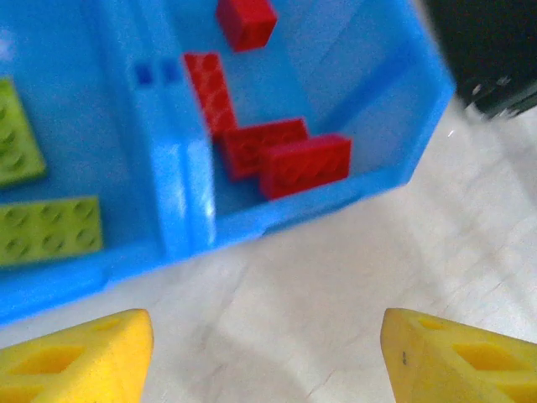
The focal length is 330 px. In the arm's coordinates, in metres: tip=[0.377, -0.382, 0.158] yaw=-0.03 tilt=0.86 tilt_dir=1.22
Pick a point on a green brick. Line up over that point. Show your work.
Green brick: at (47, 230)
Going straight down, the gripper lands at: (194, 324)
Gap right in the image ≈ -0.086 m
Gap up in the image ≈ 0.047 m
Image right, in the arm's axes = (cos(yaw), sin(yaw)) = (cos(-0.03), sin(-0.03)) = (1.000, -0.030)
Image up, in the arm's axes = (-sin(yaw), cos(yaw)) = (0.030, 1.000)
Move = gap right * image right + gap up * image up = -0.086 * (1.000, -0.030) + 0.047 * (0.030, 1.000) = (-0.085, 0.050) m
Goal = tip + move = (0.377, -0.382) + (-0.085, 0.050) = (0.292, -0.332) m
Length of the move = sqrt((-0.085)^2 + 0.050^2) = 0.099 m
Lined up to begin with (within 0.02 m)? 0.099 >= 0.02, so no
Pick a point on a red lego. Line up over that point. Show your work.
Red lego: at (247, 21)
Going straight down, the gripper lands at: (194, 324)
Gap right in the image ≈ 0.018 m
Gap up in the image ≈ 0.214 m
Image right, in the arm's axes = (cos(yaw), sin(yaw)) = (cos(-0.03), sin(-0.03)) = (1.000, -0.030)
Image up, in the arm's axes = (-sin(yaw), cos(yaw)) = (0.030, 1.000)
Move = gap right * image right + gap up * image up = 0.018 * (1.000, -0.030) + 0.214 * (0.030, 1.000) = (0.024, 0.213) m
Goal = tip + move = (0.377, -0.382) + (0.024, 0.213) = (0.401, -0.169) m
Length of the move = sqrt(0.024^2 + 0.213^2) = 0.214 m
Lined up to begin with (within 0.02 m)? 0.214 >= 0.02, so no
